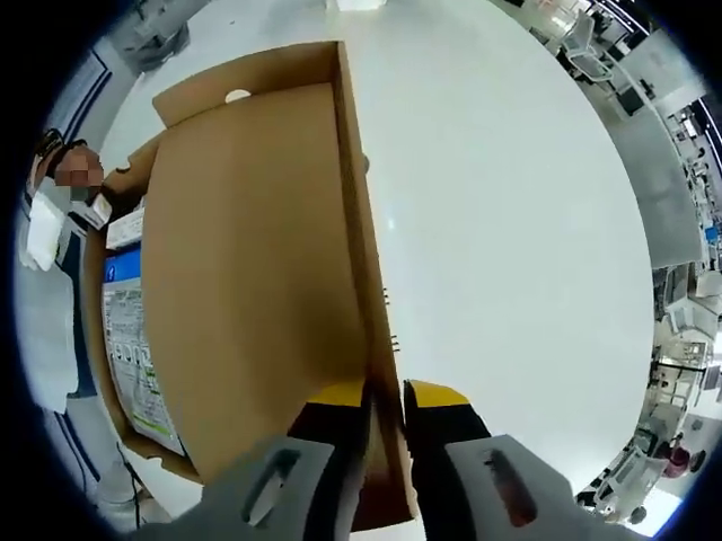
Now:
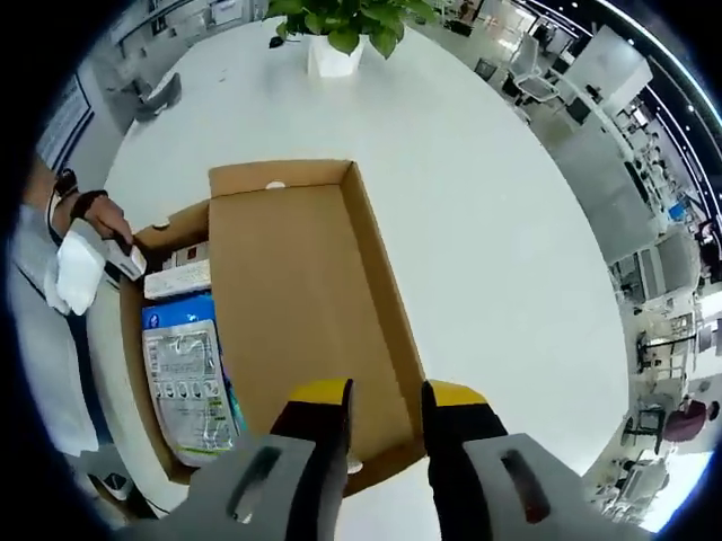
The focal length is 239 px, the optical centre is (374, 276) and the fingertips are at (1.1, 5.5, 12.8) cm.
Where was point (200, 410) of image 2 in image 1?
[140, 379]
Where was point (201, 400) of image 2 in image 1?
[140, 369]
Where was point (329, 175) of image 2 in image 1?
[308, 68]
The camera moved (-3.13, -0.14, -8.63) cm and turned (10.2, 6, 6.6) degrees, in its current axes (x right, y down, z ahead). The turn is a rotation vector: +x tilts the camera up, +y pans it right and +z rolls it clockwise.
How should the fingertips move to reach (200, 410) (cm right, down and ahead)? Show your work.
Same point in image 1: (140, 379)
Lens distortion: too large to triangulate
Estimated depth ~ 16.1 cm
Right of the camera ~ -17.4 cm
Down from the camera ~ 13.5 cm
From the fingertips = (right, down, depth) - fingertips = (-17.4, 13.5, 16.1) - (1.1, 5.5, 12.8) = (-18.5, 8.0, 3.3) cm
Would the fingertips close on that exact spot? no
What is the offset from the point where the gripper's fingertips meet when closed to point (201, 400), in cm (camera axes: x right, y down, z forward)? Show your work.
Same point in image 1: (140, 369)
Lens distortion: too large to triangulate
Estimated depth ~ 16.4 cm
Right of the camera ~ -17.0 cm
Down from the camera ~ 12.3 cm
From the fingertips = (right, down, depth) - fingertips = (-17.0, 12.3, 16.4) - (1.1, 5.5, 12.8) = (-18.1, 6.8, 3.6) cm
Would the fingertips close on that exact spot? no
